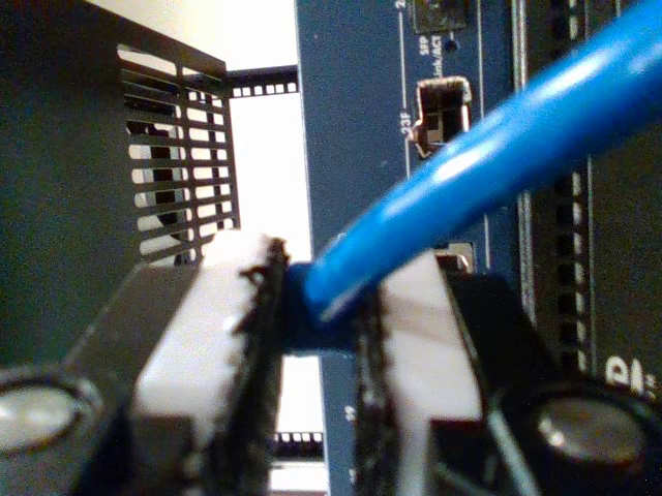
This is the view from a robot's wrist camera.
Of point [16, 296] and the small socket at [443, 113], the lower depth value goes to the small socket at [443, 113].
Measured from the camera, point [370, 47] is 12.9 cm away.
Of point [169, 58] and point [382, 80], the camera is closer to point [382, 80].
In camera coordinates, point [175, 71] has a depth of 45.2 cm.
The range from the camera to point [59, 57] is 30.2 cm.
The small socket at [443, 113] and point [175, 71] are 36.6 cm apart.
